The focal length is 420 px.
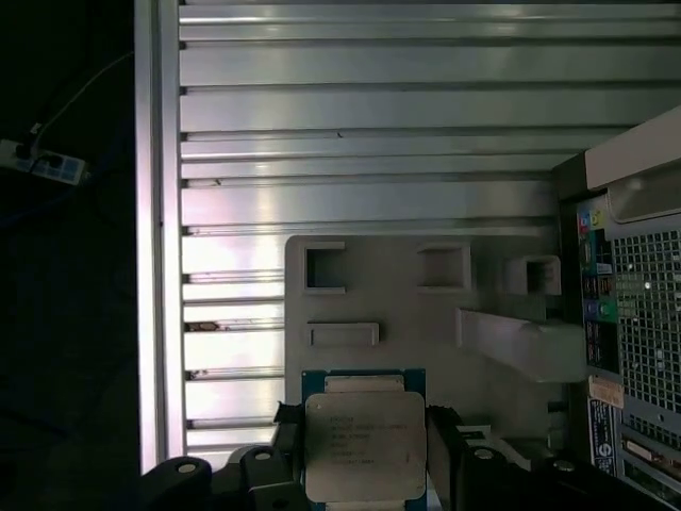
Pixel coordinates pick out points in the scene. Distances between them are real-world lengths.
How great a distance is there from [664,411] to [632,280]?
85mm

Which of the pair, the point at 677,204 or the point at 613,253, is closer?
the point at 677,204

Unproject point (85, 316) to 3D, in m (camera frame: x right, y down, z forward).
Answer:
(-0.688, 0.150, 1.137)

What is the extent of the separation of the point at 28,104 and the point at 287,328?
1264 mm

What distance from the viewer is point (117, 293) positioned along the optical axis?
114.1cm

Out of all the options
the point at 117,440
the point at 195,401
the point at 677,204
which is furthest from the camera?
the point at 117,440

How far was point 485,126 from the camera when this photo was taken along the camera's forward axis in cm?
36.3

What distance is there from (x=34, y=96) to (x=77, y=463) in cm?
102.0

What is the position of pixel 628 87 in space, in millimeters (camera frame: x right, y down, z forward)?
(256, -154, 368)

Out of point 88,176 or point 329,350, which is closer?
point 329,350

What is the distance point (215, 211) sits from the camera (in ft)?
1.156

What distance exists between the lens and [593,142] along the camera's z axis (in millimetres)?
365

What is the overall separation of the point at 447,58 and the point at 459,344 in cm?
24.6

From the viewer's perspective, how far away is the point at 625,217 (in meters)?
0.291

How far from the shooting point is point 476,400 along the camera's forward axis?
346 mm

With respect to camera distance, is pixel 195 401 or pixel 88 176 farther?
pixel 88 176

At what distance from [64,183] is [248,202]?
1059 mm

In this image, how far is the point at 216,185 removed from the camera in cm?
35.6

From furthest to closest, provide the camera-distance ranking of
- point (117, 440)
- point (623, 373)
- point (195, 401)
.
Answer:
point (117, 440)
point (195, 401)
point (623, 373)

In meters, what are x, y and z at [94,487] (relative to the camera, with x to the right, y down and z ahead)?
(-0.661, 0.609, 1.126)

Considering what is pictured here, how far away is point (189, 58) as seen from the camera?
35.6cm

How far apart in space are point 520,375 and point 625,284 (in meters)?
0.109

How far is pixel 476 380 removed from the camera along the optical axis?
1.139 ft
